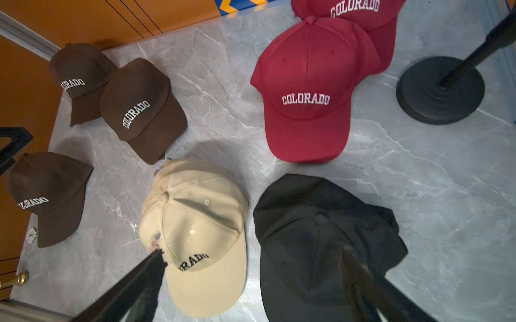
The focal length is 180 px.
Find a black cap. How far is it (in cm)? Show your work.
Pixel: (310, 218)
Edges: (261, 248), (405, 246)
Span in pixels = √((405 − 261)² + (248 − 246)²) = 144 px
Real span ≈ 17.6 cm
Depth = focal length × real span ÷ span in pixels = 180 × 17.6 ÷ 144 = 22.0 cm
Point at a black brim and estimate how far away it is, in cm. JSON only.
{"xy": [285, 307], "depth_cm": 29.5}
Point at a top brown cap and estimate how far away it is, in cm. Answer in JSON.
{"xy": [83, 69], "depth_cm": 50.2}
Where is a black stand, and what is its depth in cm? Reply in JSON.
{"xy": [439, 91], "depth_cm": 29.7}
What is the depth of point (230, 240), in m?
0.327
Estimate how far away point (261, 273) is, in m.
0.325
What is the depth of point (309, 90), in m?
0.292
